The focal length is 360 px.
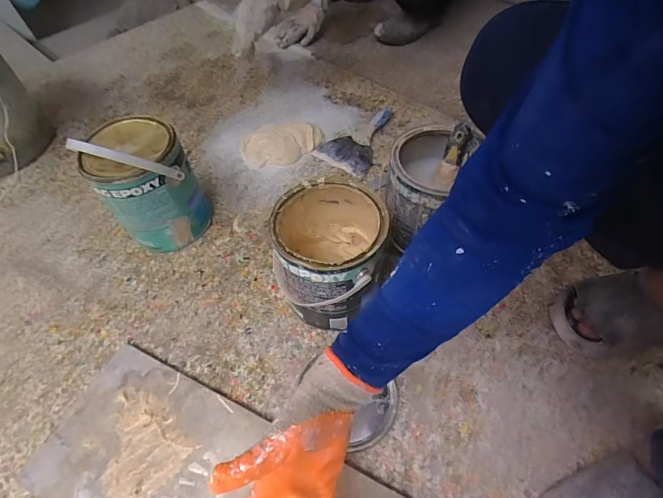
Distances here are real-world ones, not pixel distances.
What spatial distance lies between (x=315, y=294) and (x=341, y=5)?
3.846ft

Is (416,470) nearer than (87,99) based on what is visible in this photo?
Yes

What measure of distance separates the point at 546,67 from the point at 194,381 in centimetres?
57.8

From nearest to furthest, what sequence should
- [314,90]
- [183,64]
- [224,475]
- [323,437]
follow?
[224,475], [323,437], [314,90], [183,64]

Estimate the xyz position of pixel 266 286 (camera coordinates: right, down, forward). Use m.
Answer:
(-0.120, 0.070, 0.666)

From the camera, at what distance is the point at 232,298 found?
0.65m

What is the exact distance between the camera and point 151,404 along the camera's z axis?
0.54 metres

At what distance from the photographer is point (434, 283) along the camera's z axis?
32.4 cm

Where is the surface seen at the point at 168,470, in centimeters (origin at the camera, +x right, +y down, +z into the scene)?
(-21.9, 29.8, 48.9)

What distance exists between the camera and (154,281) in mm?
681

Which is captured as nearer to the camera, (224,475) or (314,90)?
(224,475)

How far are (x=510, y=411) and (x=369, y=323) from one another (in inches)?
13.02

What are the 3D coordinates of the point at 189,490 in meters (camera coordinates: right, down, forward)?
(-0.187, 0.317, 0.476)

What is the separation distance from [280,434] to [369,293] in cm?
25.3

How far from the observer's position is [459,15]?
111.9cm

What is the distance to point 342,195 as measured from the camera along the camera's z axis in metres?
0.57

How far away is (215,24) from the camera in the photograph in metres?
1.26

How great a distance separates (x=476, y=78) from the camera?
0.43 m

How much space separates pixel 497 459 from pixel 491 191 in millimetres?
397

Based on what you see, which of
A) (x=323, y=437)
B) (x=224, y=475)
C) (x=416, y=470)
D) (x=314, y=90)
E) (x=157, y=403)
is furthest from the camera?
(x=314, y=90)

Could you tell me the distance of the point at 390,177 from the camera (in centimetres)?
57.3

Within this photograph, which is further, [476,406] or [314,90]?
[314,90]

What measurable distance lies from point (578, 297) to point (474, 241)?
403 mm
